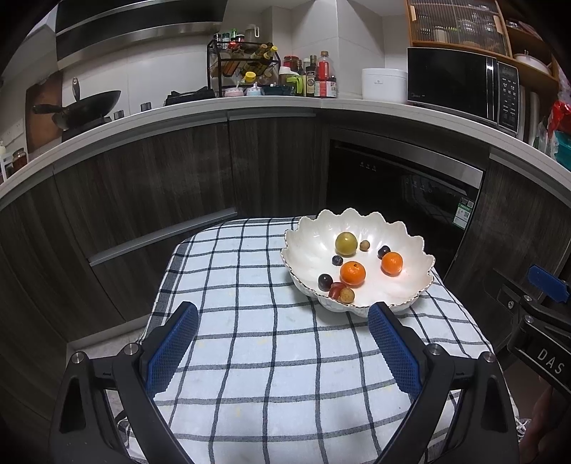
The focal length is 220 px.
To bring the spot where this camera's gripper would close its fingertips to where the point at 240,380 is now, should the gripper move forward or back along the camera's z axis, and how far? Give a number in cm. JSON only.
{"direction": "forward", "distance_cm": 11.5}

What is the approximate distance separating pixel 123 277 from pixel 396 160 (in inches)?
40.21

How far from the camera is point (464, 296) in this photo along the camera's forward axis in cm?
49.5

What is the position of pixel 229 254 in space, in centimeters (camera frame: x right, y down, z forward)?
(-11.5, 2.5, 47.5)

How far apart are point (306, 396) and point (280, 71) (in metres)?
1.247

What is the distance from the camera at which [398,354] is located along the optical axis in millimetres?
74

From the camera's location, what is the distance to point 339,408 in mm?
208

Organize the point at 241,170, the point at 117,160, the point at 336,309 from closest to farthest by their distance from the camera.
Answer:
the point at 336,309 → the point at 117,160 → the point at 241,170

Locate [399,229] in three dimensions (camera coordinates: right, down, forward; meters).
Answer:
(0.261, -0.030, 0.436)

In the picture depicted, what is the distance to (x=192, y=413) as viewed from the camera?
197 mm

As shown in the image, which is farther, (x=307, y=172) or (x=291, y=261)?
(x=307, y=172)

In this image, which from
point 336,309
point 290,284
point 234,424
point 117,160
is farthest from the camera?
point 117,160

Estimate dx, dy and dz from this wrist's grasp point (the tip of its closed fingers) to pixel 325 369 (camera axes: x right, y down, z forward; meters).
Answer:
(0.059, 0.139, 0.129)

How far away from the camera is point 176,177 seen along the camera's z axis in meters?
0.615

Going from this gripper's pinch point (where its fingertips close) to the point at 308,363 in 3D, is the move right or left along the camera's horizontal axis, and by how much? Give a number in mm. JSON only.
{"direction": "right", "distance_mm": 38}

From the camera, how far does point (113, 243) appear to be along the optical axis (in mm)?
578

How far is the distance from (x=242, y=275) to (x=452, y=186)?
1.947 ft

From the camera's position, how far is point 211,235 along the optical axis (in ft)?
1.764

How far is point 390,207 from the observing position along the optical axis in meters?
0.685

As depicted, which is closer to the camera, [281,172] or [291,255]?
[291,255]

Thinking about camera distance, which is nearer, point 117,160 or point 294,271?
point 294,271

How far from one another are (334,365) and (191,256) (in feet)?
1.210

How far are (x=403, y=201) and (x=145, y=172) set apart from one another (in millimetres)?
818

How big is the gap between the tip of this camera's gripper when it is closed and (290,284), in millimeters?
275

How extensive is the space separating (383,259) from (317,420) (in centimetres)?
31.6

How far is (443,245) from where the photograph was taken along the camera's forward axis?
539 millimetres

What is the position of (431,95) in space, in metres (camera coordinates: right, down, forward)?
(0.528, -0.521, 0.504)
